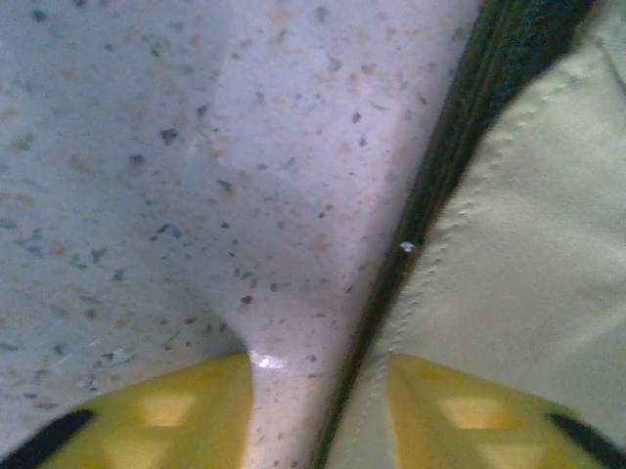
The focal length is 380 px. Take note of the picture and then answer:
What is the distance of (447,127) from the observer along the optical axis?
0.088 meters

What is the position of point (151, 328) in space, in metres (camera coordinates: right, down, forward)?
(-0.033, 0.019, 0.078)

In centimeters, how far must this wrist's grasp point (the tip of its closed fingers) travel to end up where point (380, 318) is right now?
2.3

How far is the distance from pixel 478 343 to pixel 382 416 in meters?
0.040

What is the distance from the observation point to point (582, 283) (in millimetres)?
139

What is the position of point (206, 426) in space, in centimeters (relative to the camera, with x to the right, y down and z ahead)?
(-1.7, 3.1, 6.1)

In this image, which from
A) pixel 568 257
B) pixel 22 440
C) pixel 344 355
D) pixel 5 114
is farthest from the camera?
pixel 568 257

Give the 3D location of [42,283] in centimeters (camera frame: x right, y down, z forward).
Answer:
(-4.7, 0.9, 6.6)

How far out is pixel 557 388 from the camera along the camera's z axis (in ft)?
0.539

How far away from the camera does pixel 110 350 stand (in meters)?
0.076

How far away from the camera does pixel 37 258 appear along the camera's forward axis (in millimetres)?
64

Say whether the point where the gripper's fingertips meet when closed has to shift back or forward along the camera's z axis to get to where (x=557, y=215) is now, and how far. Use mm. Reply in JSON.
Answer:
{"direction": "forward", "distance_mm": 24}

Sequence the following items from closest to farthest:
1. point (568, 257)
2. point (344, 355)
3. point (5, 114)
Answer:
point (5, 114) < point (344, 355) < point (568, 257)

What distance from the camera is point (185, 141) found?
0.066m

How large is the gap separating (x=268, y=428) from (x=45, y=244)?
0.072 m

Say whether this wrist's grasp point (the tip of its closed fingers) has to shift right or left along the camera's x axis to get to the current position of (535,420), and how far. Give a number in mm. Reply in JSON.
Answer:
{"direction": "right", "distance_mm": 35}

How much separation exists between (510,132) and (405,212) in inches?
1.36

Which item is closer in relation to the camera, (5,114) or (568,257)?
(5,114)

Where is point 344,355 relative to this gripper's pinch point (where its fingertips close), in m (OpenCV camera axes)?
(0.007, -0.001, 0.010)

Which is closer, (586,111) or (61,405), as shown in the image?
(61,405)

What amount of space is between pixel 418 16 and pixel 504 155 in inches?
1.72

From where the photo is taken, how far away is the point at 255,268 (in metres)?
0.082

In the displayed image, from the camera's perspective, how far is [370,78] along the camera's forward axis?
0.075 meters

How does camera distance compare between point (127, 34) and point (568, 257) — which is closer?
point (127, 34)

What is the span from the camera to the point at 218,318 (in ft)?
0.272
